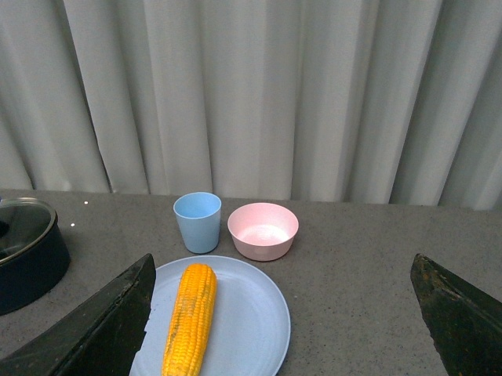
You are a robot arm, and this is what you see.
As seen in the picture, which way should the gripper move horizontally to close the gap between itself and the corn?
Left.

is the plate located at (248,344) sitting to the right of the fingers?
Nope.

